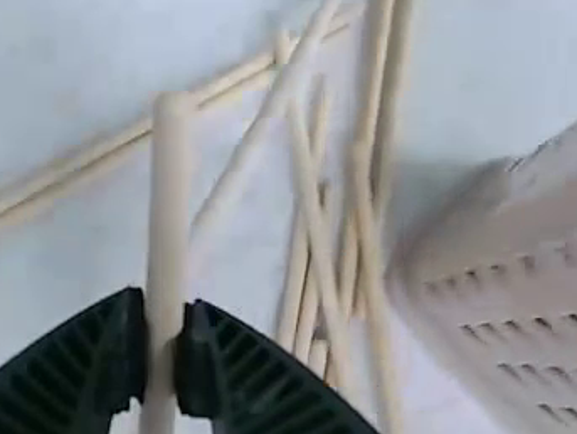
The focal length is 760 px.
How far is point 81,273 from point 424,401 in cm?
12.2

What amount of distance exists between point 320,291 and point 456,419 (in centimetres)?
6.0

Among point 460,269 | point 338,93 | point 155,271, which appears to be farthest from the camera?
point 338,93

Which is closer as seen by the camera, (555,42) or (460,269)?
(460,269)

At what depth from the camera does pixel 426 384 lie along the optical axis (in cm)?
26.3

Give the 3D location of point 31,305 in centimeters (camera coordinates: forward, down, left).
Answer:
(25.0, 3.0, 8.7)

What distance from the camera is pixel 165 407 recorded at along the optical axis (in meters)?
0.141

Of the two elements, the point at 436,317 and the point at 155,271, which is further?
the point at 436,317

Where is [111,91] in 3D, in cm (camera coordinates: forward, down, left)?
(26.9, -4.5, 6.3)

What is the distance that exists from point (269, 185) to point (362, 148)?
3.5 cm

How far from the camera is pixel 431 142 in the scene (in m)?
0.281

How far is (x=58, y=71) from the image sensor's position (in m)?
0.267

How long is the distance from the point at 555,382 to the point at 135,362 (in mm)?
126

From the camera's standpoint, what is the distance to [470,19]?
0.293m

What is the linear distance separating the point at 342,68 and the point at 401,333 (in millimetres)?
96

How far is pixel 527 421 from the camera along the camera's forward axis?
10.02 inches

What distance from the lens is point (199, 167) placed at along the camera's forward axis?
0.267 m

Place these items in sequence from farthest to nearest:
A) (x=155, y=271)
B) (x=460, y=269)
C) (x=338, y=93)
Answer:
(x=338, y=93), (x=460, y=269), (x=155, y=271)

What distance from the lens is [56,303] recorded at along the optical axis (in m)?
0.251

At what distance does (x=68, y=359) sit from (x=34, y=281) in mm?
147

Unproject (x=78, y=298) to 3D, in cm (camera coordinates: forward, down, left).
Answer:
(25.2, 2.8, 7.1)

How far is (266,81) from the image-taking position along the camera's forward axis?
0.277 metres
